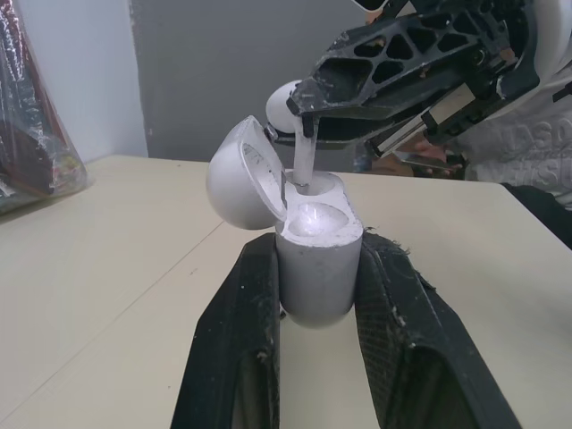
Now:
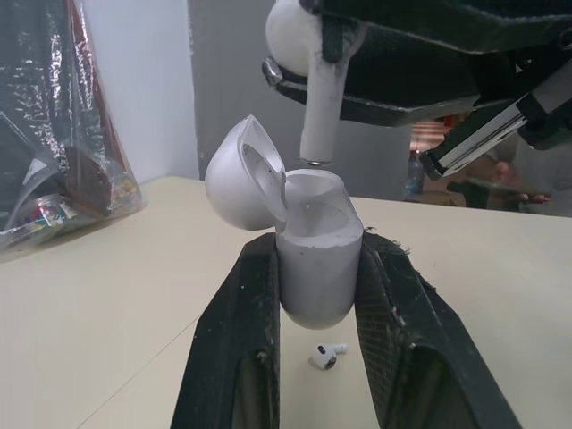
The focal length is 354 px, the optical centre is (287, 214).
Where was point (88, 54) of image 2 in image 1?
[15, 19]
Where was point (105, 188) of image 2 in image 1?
[46, 165]
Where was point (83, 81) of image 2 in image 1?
[11, 49]
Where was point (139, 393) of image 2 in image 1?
[98, 357]
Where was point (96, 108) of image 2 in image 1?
[29, 79]
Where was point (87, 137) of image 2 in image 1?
[20, 110]
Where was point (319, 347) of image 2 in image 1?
hidden
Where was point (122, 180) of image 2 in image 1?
[65, 157]
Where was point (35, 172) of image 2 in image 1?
out of view
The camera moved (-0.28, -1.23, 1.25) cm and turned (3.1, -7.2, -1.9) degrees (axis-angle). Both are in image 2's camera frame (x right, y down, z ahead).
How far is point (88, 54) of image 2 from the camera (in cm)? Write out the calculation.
Same point in image 1: (15, 19)
Lens distortion: small
With the camera's turn undone = (15, 19) rotated by (-3.1, 7.2, 1.9) degrees = (91, 50)
Shift in y = 50 - 54 = -4 px, too small to triangulate
Depth by eye ≈ 50.0 cm
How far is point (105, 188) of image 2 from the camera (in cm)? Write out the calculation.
Same point in image 1: (46, 165)
Lens distortion: small
With the camera's turn undone = (46, 165) rotated by (-3.1, 7.2, 1.9) degrees = (109, 181)
Shift in y = 181 - 188 = -7 px, too small to triangulate
Depth by eye ≈ 49.6 cm
